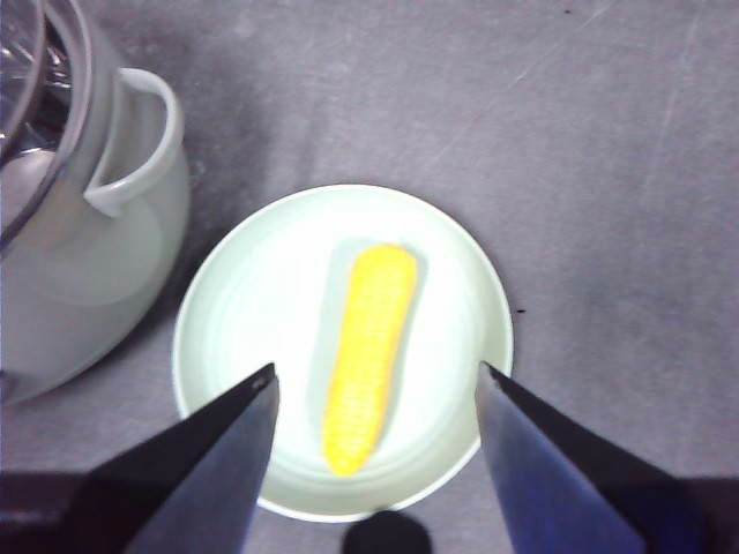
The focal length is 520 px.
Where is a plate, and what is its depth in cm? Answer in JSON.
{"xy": [262, 302], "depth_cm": 33.5}
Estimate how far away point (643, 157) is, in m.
0.36
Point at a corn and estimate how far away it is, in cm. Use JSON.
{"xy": [383, 271], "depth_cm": 30.1}
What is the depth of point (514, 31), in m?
0.40
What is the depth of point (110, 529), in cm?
6.1
